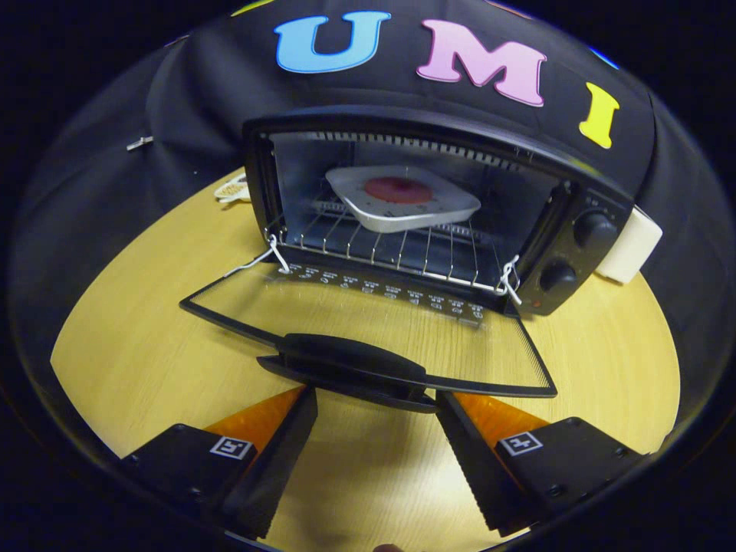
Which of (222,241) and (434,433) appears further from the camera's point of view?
(222,241)

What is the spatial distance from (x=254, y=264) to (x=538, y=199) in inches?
11.33

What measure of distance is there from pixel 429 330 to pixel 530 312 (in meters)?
0.109

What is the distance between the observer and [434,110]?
495mm

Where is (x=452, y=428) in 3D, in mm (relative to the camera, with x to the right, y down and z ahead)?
(42, 88, 98)

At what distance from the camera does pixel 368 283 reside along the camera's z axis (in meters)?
0.251

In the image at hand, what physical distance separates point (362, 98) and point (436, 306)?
0.627 meters

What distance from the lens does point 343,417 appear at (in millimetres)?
150

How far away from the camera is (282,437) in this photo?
79mm

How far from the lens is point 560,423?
0.196 ft

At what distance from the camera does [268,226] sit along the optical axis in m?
0.216

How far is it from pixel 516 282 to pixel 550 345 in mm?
89

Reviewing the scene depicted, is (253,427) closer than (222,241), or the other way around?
(253,427)

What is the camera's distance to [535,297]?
199 mm

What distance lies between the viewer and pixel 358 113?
128mm

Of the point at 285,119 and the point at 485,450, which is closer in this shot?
the point at 485,450

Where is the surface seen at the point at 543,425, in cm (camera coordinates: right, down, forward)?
(7.7, 7.5, 7.0)
